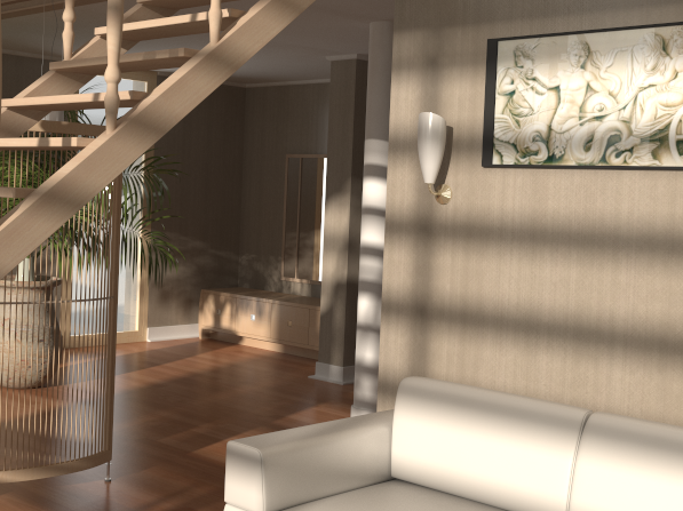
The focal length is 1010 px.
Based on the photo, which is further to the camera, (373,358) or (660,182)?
(373,358)

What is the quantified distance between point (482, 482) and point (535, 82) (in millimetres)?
1452

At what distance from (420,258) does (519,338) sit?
55 centimetres

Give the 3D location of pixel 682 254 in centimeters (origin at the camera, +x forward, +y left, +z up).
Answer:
(340, -112, 1)

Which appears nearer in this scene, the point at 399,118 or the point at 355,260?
the point at 399,118

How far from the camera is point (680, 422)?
3.42m

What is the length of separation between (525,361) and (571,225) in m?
0.54

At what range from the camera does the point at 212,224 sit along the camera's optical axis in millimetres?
9496

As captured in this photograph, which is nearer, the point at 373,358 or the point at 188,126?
the point at 373,358

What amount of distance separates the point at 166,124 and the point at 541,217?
1.41 meters

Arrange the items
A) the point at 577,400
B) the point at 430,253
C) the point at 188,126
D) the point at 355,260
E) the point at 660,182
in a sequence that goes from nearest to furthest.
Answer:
the point at 660,182 → the point at 577,400 → the point at 430,253 → the point at 355,260 → the point at 188,126

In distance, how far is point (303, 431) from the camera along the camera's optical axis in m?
3.42

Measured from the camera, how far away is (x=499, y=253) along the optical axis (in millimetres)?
3874

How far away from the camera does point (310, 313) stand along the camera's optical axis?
27.4 ft

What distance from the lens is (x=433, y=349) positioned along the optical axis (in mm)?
4088

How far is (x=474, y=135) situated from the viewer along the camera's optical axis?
3.94 m

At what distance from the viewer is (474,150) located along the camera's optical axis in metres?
3.94

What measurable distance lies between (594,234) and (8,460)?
308cm

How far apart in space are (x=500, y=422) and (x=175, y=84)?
155 cm

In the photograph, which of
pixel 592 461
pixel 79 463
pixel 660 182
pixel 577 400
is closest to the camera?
pixel 592 461

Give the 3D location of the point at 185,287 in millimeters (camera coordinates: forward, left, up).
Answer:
(9316, 1434, -294)

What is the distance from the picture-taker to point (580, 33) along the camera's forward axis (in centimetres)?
361

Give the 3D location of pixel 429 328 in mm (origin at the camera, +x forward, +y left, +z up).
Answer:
(4100, -352, -292)
